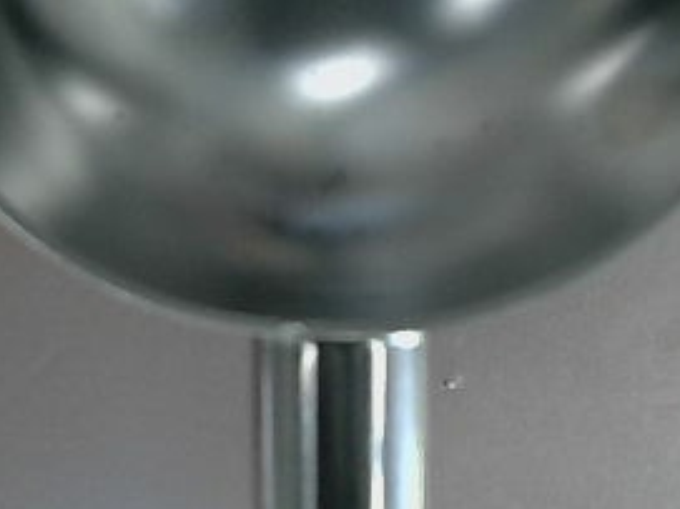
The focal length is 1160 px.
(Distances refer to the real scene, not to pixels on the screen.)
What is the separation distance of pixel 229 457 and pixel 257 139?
339 millimetres

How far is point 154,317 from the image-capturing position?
399 millimetres

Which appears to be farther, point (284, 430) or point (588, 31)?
point (588, 31)

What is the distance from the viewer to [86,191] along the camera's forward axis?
124mm

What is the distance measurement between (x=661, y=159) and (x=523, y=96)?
1.8 cm

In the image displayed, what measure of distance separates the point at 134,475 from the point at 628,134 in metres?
0.347

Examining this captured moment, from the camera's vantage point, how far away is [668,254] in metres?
0.425

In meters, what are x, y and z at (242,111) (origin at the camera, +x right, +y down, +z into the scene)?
(-0.011, -0.016, 0.126)

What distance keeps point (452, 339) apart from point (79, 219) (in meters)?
0.319

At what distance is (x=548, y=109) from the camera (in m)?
0.132

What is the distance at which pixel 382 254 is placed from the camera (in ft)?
0.408

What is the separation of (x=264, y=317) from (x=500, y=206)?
2.9cm

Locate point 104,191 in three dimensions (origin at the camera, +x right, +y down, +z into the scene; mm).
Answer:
(-26, -7, 124)

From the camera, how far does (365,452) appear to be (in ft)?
0.367

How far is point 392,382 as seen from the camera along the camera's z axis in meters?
0.114

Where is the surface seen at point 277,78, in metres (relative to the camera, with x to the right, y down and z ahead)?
(-0.007, -0.019, 0.126)

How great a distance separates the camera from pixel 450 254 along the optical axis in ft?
0.414

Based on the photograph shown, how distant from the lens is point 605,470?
0.497 m
